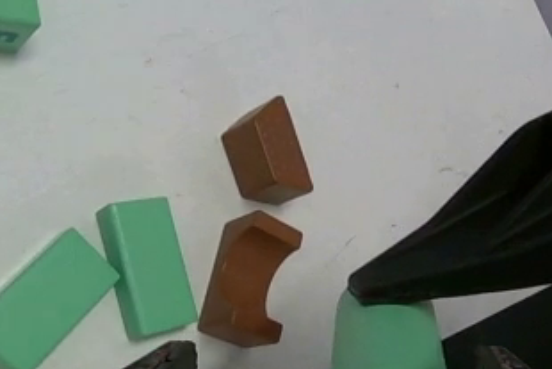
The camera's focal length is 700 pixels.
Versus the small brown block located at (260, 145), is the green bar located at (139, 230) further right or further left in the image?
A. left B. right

A

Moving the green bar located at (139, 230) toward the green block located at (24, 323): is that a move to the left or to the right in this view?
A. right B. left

B

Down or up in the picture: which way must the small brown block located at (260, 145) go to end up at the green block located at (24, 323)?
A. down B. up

A

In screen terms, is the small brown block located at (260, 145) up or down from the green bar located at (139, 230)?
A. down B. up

B

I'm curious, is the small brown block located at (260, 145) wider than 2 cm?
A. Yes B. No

A

